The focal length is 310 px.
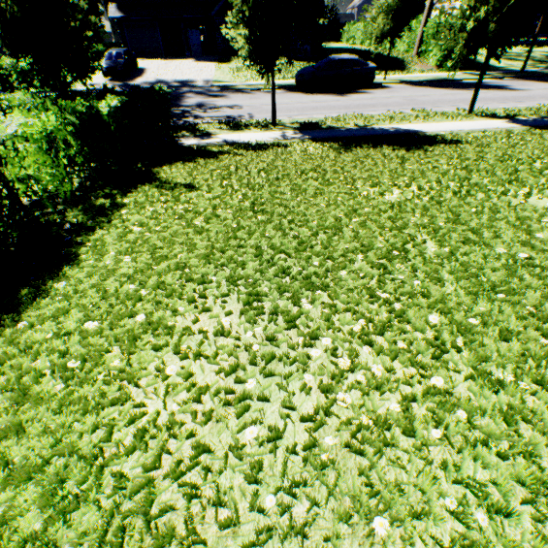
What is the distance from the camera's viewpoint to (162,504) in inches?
64.0

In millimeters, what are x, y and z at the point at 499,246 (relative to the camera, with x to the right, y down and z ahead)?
(2678, -319, 3678)

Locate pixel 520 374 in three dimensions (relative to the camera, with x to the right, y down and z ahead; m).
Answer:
(1.72, 0.70, 2.15)

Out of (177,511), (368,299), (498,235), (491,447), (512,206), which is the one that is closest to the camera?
(177,511)

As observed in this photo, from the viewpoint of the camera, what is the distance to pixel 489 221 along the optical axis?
13.7 ft

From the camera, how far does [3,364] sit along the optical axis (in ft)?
7.94

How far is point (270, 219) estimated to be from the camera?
15.2 feet

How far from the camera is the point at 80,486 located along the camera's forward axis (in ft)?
5.63

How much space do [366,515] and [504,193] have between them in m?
5.73

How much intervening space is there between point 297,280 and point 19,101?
10410mm

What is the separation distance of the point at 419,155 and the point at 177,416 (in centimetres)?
867

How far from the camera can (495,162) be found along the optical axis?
280 inches

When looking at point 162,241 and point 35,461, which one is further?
point 162,241

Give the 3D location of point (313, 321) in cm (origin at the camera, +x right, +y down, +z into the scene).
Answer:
(35, 42, 270)

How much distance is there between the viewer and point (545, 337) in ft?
8.10

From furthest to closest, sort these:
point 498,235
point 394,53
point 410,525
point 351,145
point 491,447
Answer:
1. point 394,53
2. point 351,145
3. point 498,235
4. point 491,447
5. point 410,525

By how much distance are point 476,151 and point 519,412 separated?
855 cm

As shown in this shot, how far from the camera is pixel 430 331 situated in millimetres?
2569

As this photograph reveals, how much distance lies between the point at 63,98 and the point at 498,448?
11838 mm

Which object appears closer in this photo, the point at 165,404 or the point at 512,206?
the point at 165,404

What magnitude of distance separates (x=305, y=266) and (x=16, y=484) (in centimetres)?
278

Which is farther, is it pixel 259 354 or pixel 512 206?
pixel 512 206

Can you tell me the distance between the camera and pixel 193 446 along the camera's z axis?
180 centimetres
